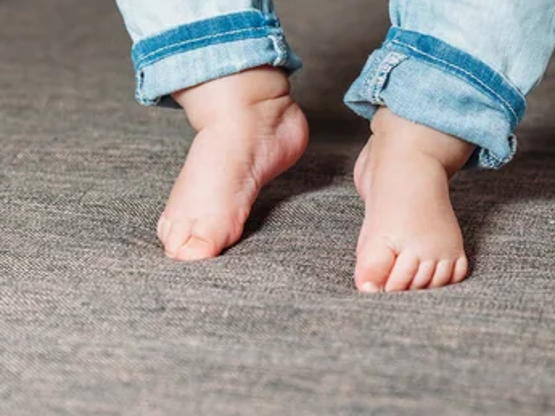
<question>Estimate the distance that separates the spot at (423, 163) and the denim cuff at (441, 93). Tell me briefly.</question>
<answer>Somewhere around 3.6 cm.</answer>
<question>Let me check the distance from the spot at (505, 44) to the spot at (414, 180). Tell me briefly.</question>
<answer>Roughly 8.1 cm in a straight line.</answer>
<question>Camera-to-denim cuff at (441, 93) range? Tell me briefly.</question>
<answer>79.3 cm, roughly.</answer>
